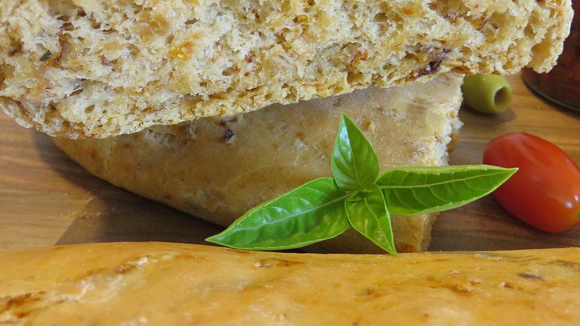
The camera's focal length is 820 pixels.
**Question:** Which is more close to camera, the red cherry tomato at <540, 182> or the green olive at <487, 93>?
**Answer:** the red cherry tomato

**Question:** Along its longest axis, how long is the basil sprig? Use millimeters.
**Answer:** approximately 69 millimeters

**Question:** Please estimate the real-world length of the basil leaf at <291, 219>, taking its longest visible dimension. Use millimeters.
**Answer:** approximately 32 millimeters

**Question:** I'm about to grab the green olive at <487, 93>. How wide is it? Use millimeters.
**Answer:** approximately 16 millimeters

